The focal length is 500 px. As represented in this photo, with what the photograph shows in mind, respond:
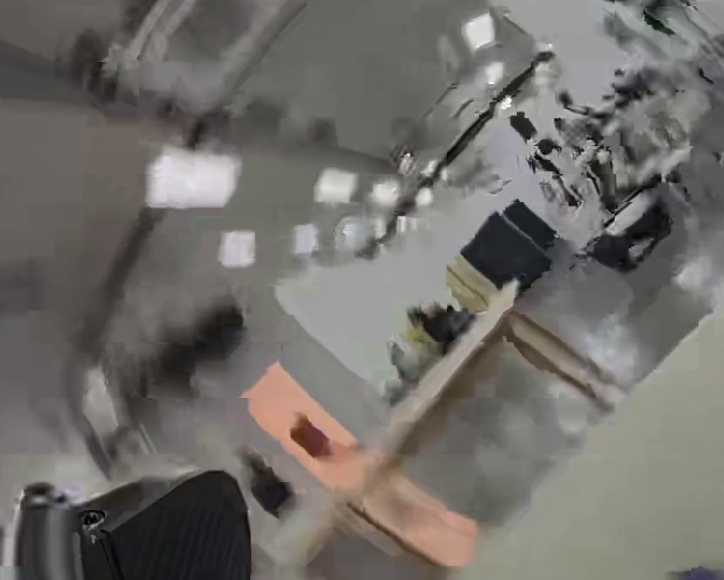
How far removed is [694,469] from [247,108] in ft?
24.807

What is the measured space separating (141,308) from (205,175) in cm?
436.0

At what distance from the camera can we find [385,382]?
24.333ft

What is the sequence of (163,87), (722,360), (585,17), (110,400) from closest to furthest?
1. (722,360)
2. (163,87)
3. (585,17)
4. (110,400)

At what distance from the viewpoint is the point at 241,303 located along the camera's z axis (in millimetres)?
8032

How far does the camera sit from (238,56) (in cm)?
344.7

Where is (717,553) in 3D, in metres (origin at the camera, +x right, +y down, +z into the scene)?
(0.392, 0.342, 0.441)

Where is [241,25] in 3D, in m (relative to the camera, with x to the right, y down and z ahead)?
(-0.966, -1.791, 3.210)

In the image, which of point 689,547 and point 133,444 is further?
point 133,444

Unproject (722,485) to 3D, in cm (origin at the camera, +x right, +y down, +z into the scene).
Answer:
(45.9, 28.9, 51.7)

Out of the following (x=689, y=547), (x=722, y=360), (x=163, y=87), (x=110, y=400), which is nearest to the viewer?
(x=689, y=547)

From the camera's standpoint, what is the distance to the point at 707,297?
1.944 meters

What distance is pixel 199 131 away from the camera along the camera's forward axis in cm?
453.1

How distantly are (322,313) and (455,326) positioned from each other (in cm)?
216.7

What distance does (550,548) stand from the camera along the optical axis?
0.860 m

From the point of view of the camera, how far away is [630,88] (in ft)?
6.524

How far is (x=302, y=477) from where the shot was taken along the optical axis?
8.055 metres

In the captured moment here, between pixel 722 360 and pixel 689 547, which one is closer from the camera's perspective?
pixel 689 547

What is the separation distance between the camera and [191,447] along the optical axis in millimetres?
7771

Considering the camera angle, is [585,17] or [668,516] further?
[585,17]

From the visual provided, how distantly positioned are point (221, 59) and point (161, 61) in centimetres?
54.2

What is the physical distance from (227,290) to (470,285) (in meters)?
4.050

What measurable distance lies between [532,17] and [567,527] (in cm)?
593.8
